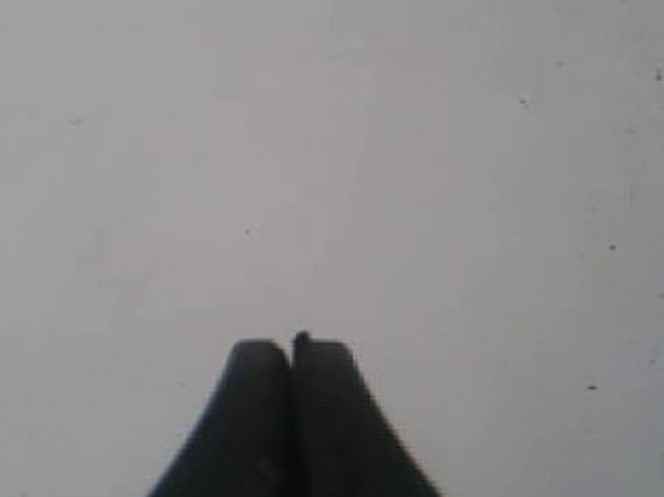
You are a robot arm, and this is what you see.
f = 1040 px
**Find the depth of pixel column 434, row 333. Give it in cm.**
26.1 cm or so.

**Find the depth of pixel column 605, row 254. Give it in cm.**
27.0 cm or so.

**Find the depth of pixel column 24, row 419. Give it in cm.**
25.6 cm or so.

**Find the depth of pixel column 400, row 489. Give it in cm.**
8.7 cm or so.

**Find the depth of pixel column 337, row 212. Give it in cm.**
28.7 cm or so.

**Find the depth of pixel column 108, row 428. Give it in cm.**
25.3 cm or so.

